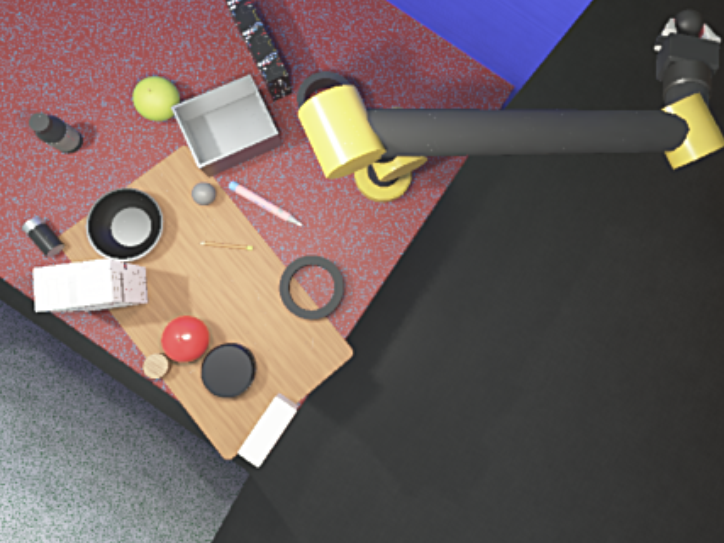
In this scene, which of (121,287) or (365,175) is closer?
(121,287)

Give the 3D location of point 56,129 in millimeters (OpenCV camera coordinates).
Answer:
(-481, -225, 939)

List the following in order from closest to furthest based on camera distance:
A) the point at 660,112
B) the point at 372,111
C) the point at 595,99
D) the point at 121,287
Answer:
1. the point at 372,111
2. the point at 660,112
3. the point at 121,287
4. the point at 595,99

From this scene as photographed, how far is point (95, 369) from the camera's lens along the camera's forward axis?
1.69 m

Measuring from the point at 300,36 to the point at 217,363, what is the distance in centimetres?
59.1

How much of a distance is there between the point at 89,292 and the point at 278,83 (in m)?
0.44

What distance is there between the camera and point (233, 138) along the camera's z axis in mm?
1028

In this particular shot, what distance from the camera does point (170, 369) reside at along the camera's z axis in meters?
0.99

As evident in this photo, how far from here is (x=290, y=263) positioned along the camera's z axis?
996mm

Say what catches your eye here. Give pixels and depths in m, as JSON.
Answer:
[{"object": "battery", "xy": [43, 236], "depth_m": 0.977}, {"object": "box", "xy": [89, 285], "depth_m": 0.849}, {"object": "bowl", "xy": [124, 224], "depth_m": 1.011}, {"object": "can", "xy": [228, 370], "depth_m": 0.971}]

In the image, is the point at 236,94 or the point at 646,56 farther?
the point at 646,56

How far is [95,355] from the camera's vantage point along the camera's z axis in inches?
67.53

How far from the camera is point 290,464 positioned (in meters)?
1.72

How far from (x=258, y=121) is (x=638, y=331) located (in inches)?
52.67

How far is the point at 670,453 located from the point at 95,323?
5.266 ft

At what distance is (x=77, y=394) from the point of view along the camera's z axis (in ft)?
4.77

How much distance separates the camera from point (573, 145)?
0.74 m

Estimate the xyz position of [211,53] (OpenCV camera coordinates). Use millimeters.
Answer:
(-271, -391, 1041)
